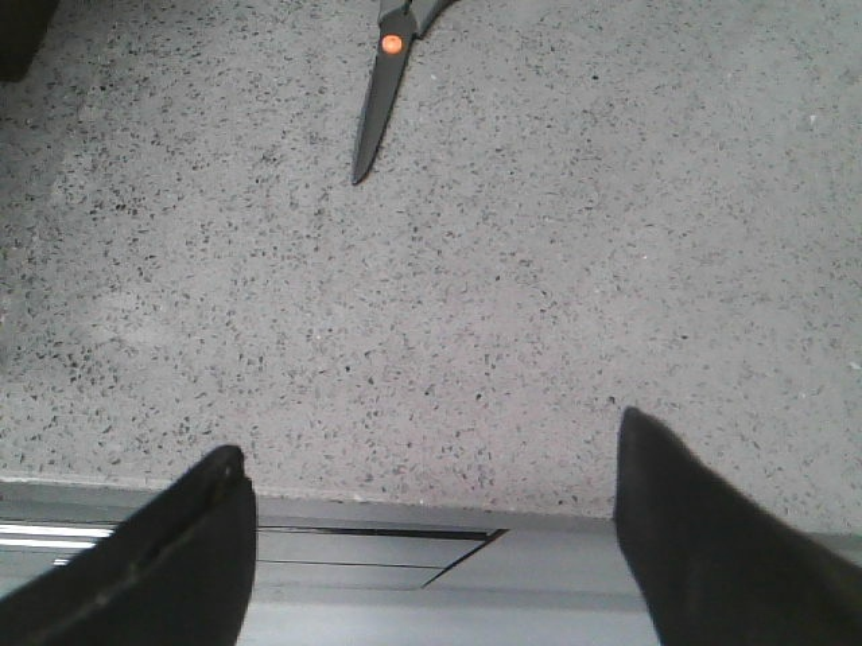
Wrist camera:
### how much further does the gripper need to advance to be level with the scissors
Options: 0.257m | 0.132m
0.257m

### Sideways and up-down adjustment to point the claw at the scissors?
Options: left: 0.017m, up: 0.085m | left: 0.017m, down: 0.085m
left: 0.017m, up: 0.085m

